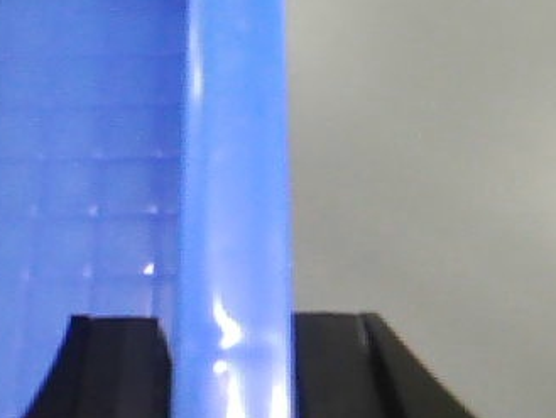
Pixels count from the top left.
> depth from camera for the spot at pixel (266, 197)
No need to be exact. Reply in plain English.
The distance between the lens and the spot at pixel (266, 197) is 5 in.
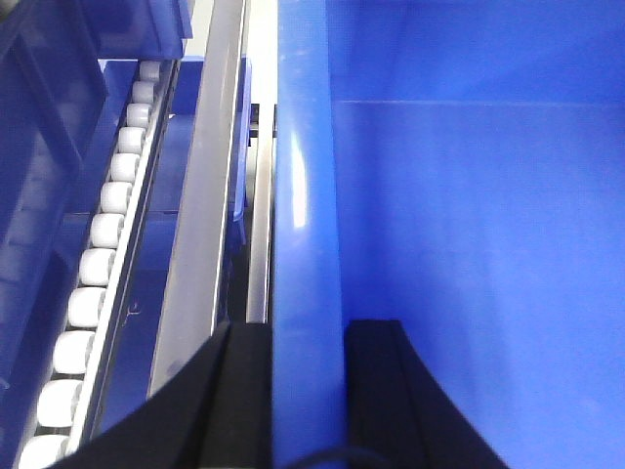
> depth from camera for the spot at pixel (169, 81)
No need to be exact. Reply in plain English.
The distance between the lens and the spot at pixel (169, 81) is 22 in.
